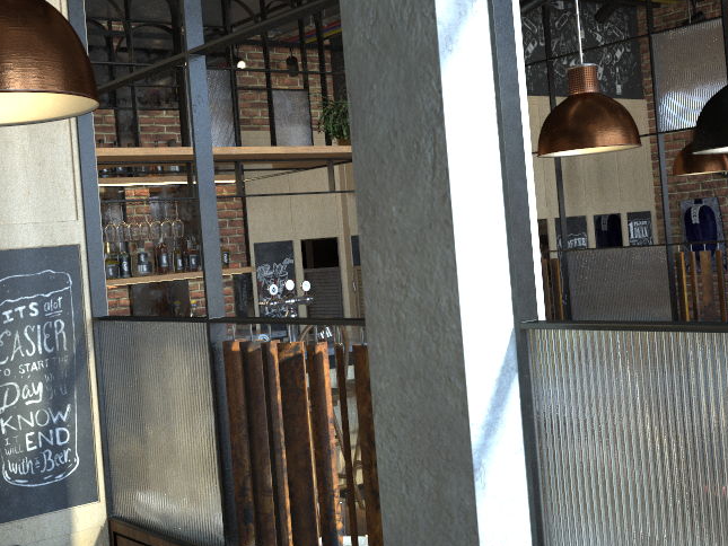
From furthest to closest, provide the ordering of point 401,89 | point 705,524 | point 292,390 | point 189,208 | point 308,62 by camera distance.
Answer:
1. point 308,62
2. point 189,208
3. point 292,390
4. point 401,89
5. point 705,524

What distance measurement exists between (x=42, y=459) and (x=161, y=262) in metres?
4.29

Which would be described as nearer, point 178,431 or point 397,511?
point 397,511

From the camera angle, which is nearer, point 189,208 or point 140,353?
point 140,353

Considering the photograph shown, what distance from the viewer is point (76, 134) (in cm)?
287

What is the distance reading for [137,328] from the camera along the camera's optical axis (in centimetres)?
272

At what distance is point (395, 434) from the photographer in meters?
1.79

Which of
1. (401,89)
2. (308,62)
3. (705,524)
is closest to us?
(705,524)

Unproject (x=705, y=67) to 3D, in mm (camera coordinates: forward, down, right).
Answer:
(5986, -1176, 1918)

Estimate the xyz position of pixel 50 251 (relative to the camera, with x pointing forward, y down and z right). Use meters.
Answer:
(2.81, -0.06, -0.91)

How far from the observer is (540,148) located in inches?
151

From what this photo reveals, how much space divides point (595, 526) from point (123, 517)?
1618mm

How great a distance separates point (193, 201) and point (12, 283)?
4634 mm

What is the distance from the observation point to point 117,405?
2.83 metres

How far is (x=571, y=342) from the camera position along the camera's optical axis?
1.68m

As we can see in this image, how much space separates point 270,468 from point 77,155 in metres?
1.15

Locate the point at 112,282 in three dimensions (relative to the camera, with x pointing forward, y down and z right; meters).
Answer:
(6.65, 0.07, -1.71)

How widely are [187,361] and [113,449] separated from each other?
529mm

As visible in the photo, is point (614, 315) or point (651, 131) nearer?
point (614, 315)

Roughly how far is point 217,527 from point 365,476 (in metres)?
0.59

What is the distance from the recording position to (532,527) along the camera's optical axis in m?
1.75

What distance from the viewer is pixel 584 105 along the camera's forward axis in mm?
3728

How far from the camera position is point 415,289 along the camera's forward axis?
1725 millimetres
